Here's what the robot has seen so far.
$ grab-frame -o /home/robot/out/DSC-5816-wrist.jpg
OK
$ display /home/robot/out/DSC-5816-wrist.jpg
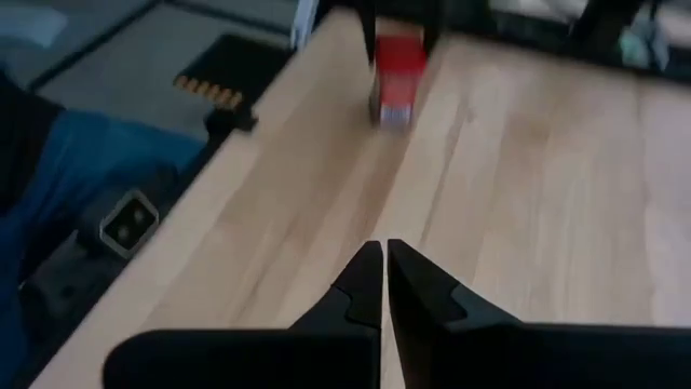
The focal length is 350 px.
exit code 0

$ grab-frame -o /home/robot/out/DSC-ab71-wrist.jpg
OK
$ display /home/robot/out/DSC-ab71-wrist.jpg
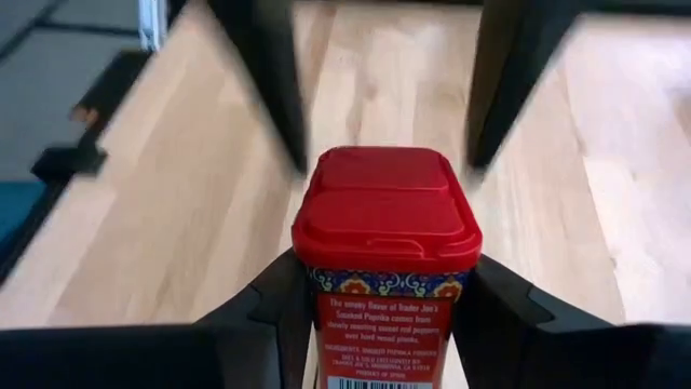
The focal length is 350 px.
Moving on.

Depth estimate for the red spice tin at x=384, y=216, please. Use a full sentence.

The red spice tin at x=384, y=216 appears at a camera distance of 88mm.

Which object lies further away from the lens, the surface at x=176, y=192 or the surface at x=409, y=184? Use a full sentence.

Of the pair the surface at x=176, y=192 and the surface at x=409, y=184, the one farther out is the surface at x=176, y=192.

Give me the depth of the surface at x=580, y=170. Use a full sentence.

The camera sees the surface at x=580, y=170 at a depth of 284mm.

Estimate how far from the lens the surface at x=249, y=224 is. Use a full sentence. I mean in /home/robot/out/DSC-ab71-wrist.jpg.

Relative to the camera, the surface at x=249, y=224 sits at a depth of 264mm.

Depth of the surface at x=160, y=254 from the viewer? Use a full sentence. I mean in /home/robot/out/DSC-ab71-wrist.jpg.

Seen from the camera, the surface at x=160, y=254 lies at a depth of 252mm.

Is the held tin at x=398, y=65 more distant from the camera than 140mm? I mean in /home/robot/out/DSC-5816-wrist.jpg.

yes

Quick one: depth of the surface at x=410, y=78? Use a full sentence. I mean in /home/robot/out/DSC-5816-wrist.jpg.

Along the camera's viewing axis, the surface at x=410, y=78 is 330mm out.

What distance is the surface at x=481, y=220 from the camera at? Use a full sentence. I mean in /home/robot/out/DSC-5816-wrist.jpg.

Seen from the camera, the surface at x=481, y=220 lies at a depth of 328mm.

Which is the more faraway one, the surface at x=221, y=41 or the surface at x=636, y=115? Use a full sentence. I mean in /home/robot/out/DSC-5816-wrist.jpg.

Seen from the camera, of the surface at x=221, y=41 and the surface at x=636, y=115 the further one is the surface at x=221, y=41.

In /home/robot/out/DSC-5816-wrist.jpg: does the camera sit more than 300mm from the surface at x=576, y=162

yes

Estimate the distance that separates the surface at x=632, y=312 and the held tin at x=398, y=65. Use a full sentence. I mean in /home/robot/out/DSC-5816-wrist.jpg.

The direct distance between the surface at x=632, y=312 and the held tin at x=398, y=65 works out to 288mm.

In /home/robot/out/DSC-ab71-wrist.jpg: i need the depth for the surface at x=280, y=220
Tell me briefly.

The surface at x=280, y=220 is at a depth of 265mm.

